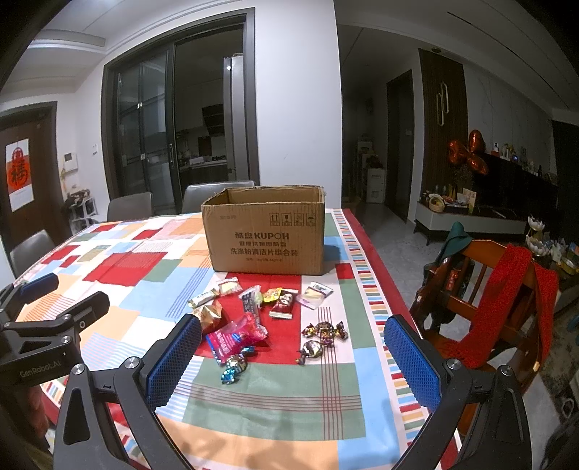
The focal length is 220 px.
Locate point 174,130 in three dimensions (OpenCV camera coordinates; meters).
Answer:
(-0.985, -0.986, 1.470)

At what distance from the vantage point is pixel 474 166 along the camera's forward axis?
1716 mm

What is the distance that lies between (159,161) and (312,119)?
1.336 m

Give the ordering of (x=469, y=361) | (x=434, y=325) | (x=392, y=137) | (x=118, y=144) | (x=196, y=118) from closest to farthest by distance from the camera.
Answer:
1. (x=469, y=361)
2. (x=434, y=325)
3. (x=118, y=144)
4. (x=392, y=137)
5. (x=196, y=118)

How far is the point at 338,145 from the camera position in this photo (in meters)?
1.423

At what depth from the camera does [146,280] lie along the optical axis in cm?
43.4

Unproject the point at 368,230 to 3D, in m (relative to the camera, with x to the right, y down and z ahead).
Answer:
(0.890, -0.215, 2.526)

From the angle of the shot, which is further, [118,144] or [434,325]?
[118,144]

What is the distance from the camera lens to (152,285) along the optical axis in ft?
1.366

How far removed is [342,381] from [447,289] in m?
0.461

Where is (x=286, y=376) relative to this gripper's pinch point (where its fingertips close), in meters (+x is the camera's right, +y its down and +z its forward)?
(-0.010, 0.121, 0.115)

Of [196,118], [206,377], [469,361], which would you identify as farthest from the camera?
[196,118]

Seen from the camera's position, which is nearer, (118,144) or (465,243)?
(465,243)

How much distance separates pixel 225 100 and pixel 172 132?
517mm

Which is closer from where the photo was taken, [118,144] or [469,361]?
[469,361]

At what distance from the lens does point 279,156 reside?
1478mm

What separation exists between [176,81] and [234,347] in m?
4.376

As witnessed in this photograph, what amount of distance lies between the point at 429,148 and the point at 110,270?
281.9cm

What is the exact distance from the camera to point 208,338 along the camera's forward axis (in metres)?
0.288

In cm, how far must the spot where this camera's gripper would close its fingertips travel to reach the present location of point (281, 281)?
30.3

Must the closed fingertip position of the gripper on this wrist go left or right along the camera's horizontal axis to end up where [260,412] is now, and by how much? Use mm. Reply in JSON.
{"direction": "left", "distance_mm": 38}

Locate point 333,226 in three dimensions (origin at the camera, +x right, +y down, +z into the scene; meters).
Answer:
(0.125, -0.072, 0.687)

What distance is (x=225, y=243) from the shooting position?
0.425 m

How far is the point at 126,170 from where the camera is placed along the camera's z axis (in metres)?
1.612

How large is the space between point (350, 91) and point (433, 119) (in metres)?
1.910

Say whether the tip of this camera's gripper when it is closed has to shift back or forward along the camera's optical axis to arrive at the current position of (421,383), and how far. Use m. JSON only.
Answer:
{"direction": "back", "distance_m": 0.065}

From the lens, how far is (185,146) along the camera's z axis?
3.526 metres
